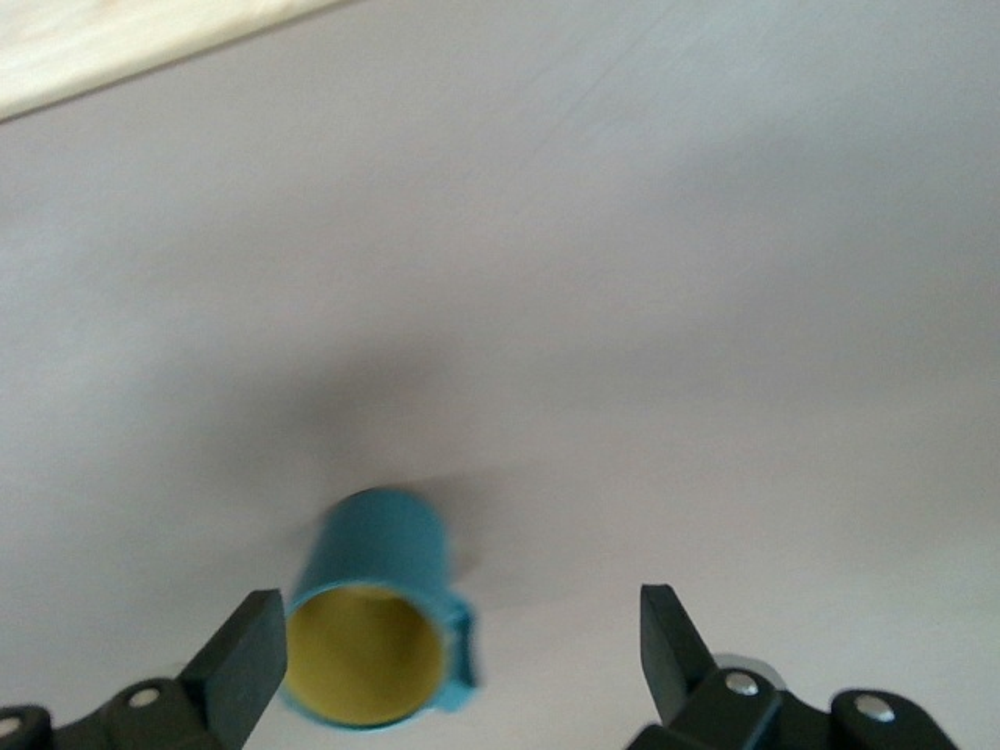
Give me the in-plane correction for aiming the gripper at the cup near column 380, row 633.
Answer: 2.2 inches to the left / 4.0 inches down.
Checking: how far is the cup near column 380, row 633 from my camera right now?
Answer: 13.2 inches.
